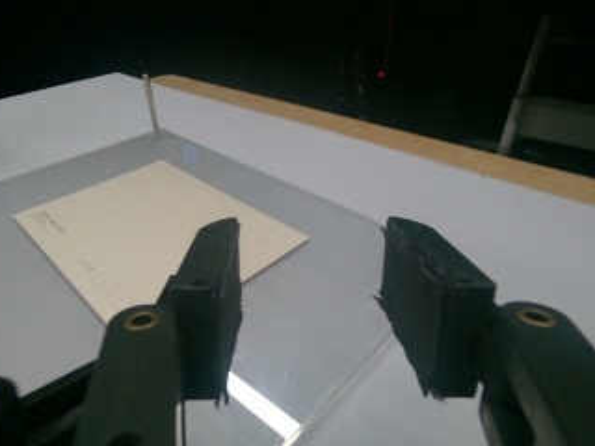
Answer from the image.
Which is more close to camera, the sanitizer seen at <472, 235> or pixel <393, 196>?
sanitizer not visible

I'd like the distance from the camera to the card seen at <153, 231>. Roughly is fine.
~284 millimeters

Is it pixel <517, 192> or pixel <110, 409> that's farther from the camera?
pixel <517, 192>

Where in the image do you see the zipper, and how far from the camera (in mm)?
not in frame

